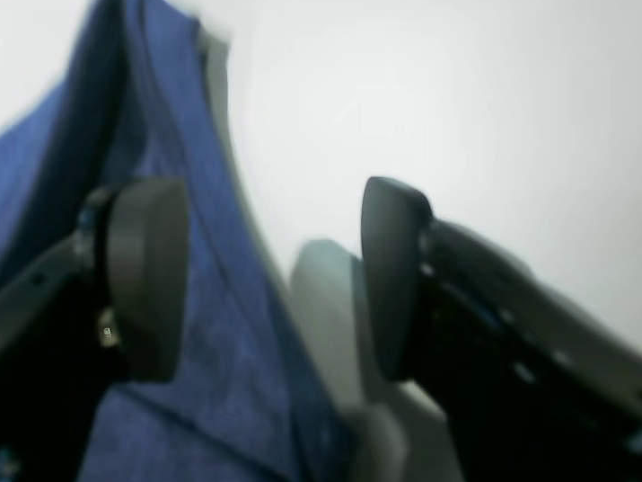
Question: How far would I have to move to get from point (12,6) to point (122,416) in a straight line? Give it in centimetres.
Answer: About 21.2 centimeters.

Question: Give an estimate of the distance between point (481,112) and point (514,163). Give it in centimetres.
Answer: About 1.8 centimeters.

Question: In this picture, how far from the camera is point (144,80)? Give it in centimetres.
Answer: About 16.8 centimeters.

Question: In terms of distance from the camera, does point (12,6) exceed point (481,112)?
Answer: Yes.

Question: Give me the range from the camera to point (514,163). Give it in centimetres.
Answer: About 14.3 centimeters.

Question: Tell me: point (122,416) or point (585,155), which is nearer the camera?
Answer: Point (585,155).

